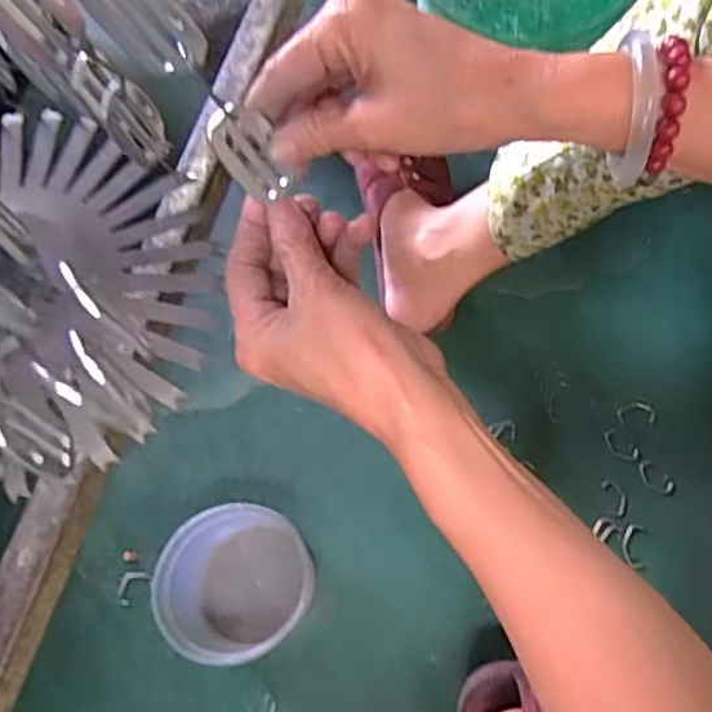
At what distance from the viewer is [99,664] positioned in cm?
66.5

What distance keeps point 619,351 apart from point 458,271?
0.183m

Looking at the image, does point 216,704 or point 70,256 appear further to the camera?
point 216,704

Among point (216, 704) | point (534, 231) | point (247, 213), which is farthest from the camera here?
point (216, 704)

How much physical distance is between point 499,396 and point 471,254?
14.0 centimetres

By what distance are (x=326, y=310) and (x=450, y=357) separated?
36.0 centimetres

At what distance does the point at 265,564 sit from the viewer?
2.140ft

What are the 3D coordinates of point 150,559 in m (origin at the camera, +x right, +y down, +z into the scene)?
(-0.170, 0.175, 0.681)

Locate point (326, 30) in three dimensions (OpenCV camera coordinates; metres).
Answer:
(-0.009, -0.128, 0.288)

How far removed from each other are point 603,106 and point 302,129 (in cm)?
12.8

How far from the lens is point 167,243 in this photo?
408mm

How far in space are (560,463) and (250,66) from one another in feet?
1.407

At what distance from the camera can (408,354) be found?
31.8 cm

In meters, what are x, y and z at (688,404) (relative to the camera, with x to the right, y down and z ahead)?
(0.312, 0.045, 0.634)

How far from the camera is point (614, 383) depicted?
645mm

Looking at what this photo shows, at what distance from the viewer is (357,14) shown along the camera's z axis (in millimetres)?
282

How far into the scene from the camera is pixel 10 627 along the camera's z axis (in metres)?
0.516

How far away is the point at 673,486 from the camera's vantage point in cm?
60.4

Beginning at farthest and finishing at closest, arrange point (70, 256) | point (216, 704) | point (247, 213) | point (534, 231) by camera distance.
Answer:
point (216, 704), point (534, 231), point (70, 256), point (247, 213)

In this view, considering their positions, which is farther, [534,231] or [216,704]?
[216,704]

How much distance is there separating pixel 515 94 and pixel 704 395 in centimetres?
46.9

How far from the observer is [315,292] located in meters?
0.326
